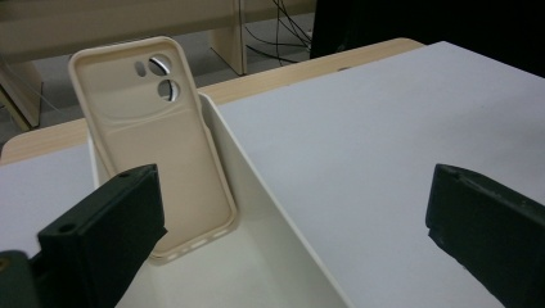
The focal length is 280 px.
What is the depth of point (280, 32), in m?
2.202
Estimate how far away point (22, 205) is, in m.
0.274
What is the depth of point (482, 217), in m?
0.073
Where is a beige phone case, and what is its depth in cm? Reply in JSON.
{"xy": [131, 77], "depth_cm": 21.6}
